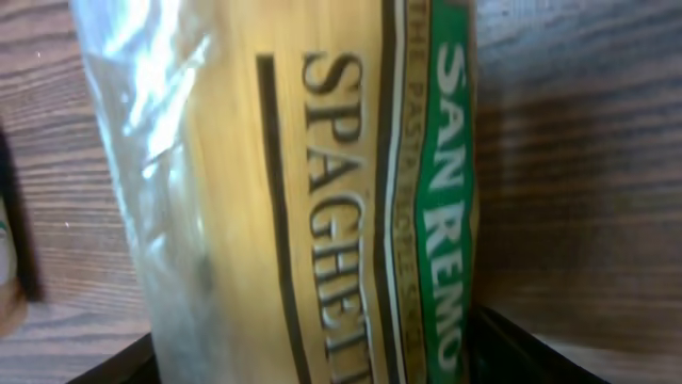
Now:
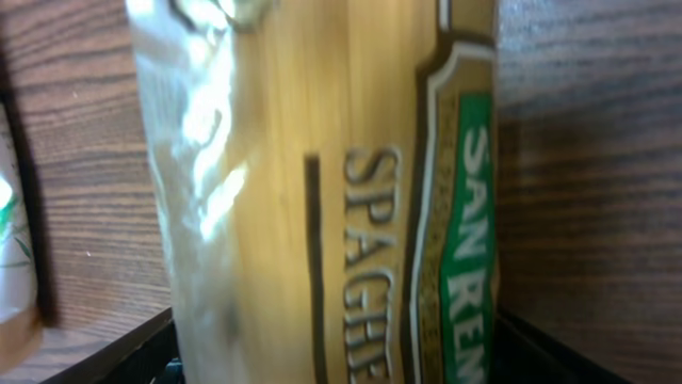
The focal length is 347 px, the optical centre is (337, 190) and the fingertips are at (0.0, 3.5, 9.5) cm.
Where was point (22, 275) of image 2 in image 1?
[0, 248]
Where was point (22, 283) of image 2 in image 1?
[1, 255]
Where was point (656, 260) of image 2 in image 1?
[641, 200]
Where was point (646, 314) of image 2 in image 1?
[628, 256]
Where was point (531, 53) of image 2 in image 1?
out of view
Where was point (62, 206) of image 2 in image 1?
[35, 175]
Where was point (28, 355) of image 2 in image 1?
[12, 330]
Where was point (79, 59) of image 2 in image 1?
[40, 14]
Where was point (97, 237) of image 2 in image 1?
[74, 206]
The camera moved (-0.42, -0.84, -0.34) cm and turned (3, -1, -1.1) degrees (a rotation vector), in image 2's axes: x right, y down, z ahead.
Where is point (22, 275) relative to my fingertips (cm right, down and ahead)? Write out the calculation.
In image 1: (0, 248)
Lens distortion: small
Without the rotation = (0, 248) rotated by (-3, 1, 1.1) degrees = (7, 259)
Parallax in y = 259 − 275 = -16 px
Pixels from centre = 259 − 190 = 69 px
Depth = (focal length × move down − pixels from centre × move ahead) ÷ parallax = (347 × (-0.84) − 69 × (-0.34)) ÷ (-16) = (-291.48 − (-23.46)) ÷ (-16) = -268.02 ÷ (-16) = 16.8 cm
Right of the camera ≈ -15.5 cm
Down from the camera ≈ 4.2 cm
From the fingertips = (right, down, depth) − fingertips = (-15.5, 4.2, 16.8) − (0.0, 3.5, 9.5) = (-15.5, 0.7, 7.3) cm
Would the fingertips close on that exact spot? no
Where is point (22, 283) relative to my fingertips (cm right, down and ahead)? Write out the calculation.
In image 1: (1, 255)
Lens distortion: small
Without the rotation = (1, 255) rotated by (-3, 1, 1.1) degrees = (8, 266)
Parallax in y = 266 − 283 = -17 px
Pixels from centre = 266 − 190 = 76 px
Depth = (focal length × move down − pixels from centre × move ahead) ÷ parallax = (347 × (-0.84) − 76 × (-0.34)) ÷ (-17) = (-291.48 − (-25.84)) ÷ (-17) = -265.64 ÷ (-17) = 15.6 cm
Right of the camera = (x − centre x) × depth ÷ focal length = (22 − 337) × 15.6 ÷ 347 = -14.2 cm
Down from the camera = (y − centre y) × depth ÷ focal length = (283 − 190) × 15.6 ÷ 347 = 4.2 cm
From the fingertips = (right, down, depth) − fingertips = (-14.2, 4.2, 15.6) − (0.0, 3.5, 9.5) = (-14.2, 0.7, 6.1) cm
Would the fingertips close on that exact spot? no
